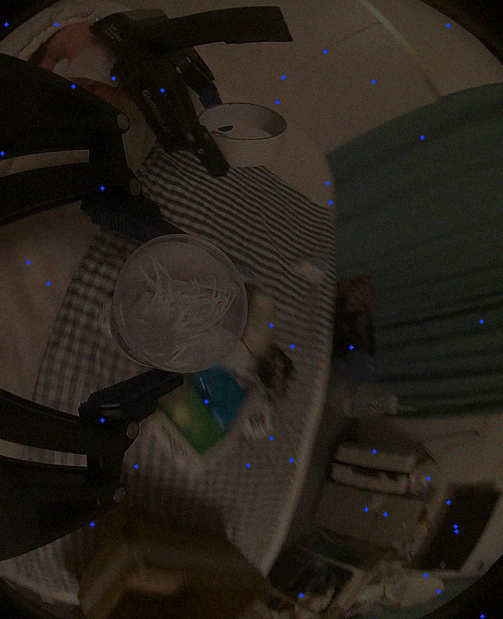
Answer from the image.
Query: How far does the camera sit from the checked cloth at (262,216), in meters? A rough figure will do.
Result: 0.49
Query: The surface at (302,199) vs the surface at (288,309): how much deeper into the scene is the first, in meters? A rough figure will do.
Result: 0.10
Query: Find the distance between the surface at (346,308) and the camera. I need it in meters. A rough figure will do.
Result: 1.63
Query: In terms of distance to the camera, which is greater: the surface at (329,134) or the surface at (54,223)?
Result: surface at (329,134)
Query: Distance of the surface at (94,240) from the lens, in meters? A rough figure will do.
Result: 0.29
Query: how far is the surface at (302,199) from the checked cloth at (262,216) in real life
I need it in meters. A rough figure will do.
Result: 0.17
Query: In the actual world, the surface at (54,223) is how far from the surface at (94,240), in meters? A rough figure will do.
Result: 0.07
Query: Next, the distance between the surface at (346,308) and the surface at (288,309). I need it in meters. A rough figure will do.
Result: 1.33
